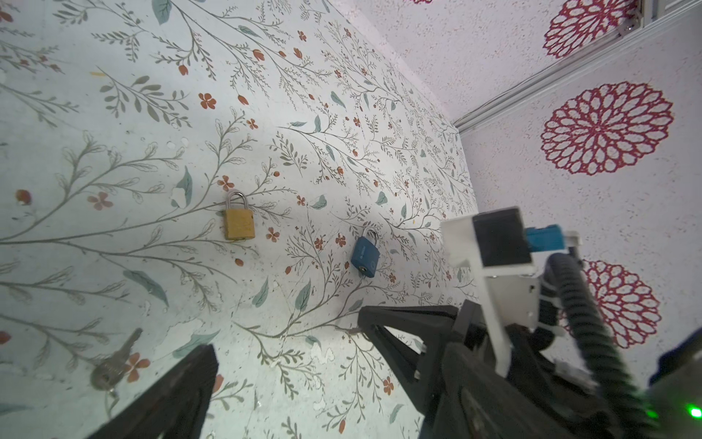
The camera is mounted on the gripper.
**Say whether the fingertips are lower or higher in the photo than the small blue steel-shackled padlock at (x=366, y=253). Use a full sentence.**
The fingertips are lower in the photo.

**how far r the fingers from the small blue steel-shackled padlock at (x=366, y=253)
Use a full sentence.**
The small blue steel-shackled padlock at (x=366, y=253) is located 21.9 cm from the end effector's fingertips.

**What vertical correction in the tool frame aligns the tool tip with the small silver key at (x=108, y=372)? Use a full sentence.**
The up/down offset of the small silver key at (x=108, y=372) from the tool axis, in the end effector's frame, is 5.6 cm down.

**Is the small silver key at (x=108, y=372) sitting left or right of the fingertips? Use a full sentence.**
The small silver key at (x=108, y=372) lies to the gripper's left.

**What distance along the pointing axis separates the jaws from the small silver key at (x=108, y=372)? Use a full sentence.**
The approach depth from the fingertips to the small silver key at (x=108, y=372) is about 3.2 cm.

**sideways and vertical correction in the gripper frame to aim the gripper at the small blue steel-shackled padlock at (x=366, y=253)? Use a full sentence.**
The in-plane displacement from the gripper axis to the small blue steel-shackled padlock at (x=366, y=253) amounts to 4.9 cm to the right and 8.8 cm down.

